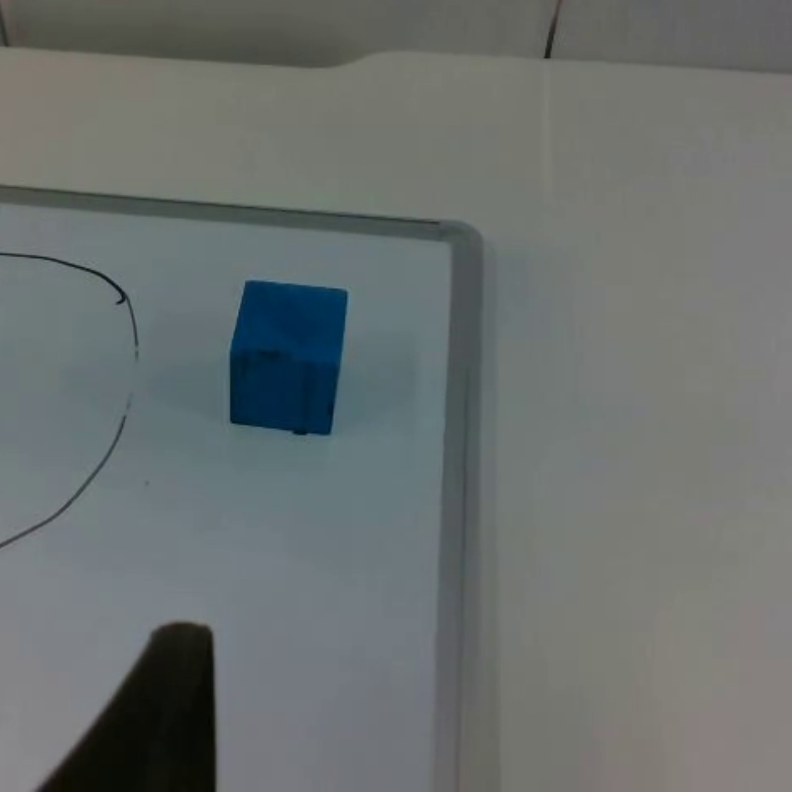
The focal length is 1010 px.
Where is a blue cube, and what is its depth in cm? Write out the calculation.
Pixel: (290, 357)
Opposite edges: (275, 429), (295, 285)
Span in the image = sqrt((295 - 275)^2 + (429 - 285)^2) = 145 px
True span ≈ 6.9 cm
Depth = focal length * true span / span in the image = 1010 * 6.9 / 145 = 48.1 cm
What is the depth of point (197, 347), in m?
0.528
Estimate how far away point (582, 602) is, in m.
0.431
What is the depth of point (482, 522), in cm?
45.8
